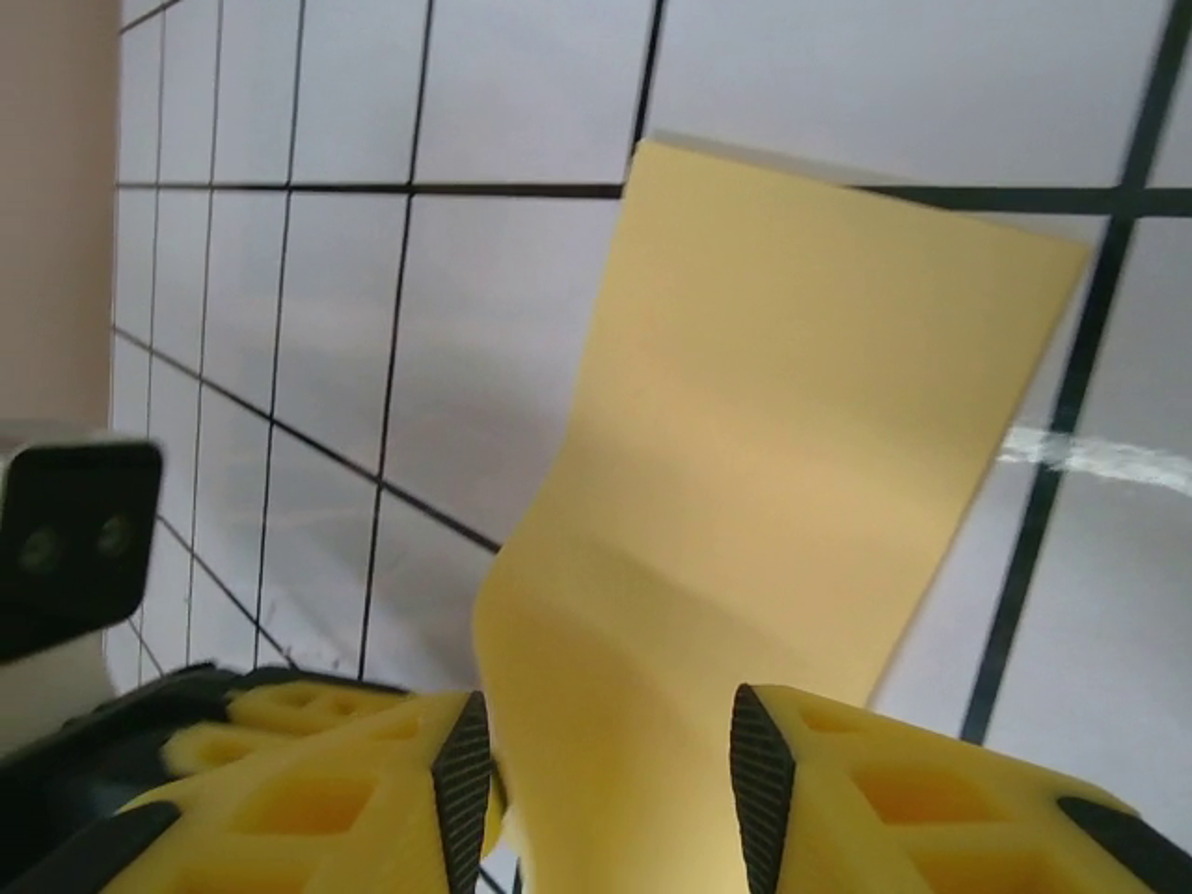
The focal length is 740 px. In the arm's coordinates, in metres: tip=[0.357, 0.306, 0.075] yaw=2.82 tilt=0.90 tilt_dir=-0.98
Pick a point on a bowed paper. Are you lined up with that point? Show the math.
Bowed paper: pixel (801, 429)
Spot straight below the gripper: (848, 643)
Gap right in the picture ~ -0.008 m
Gap up in the picture ~ 0.040 m
Picture right, in the arm's axes = (cos(yaw), sin(yaw)) = (cos(2.82), sin(2.82)) = (-0.949, 0.316)
Picture up, in the arm's axes = (-sin(yaw), cos(yaw)) = (-0.316, -0.949)
Move = gap right * picture right + gap up * picture up = -0.008 * (-0.949, 0.316) + 0.040 * (-0.316, -0.949) = (-0.005, -0.040) m
Target = tip + move = (0.357, 0.306) + (-0.005, -0.040) = (0.352, 0.266) m
Length of the move = sqrt((-0.005)**2 + (-0.040)**2) = 0.040 m
Lined up (within 0.02 m)? 0.040 >= 0.02, so no
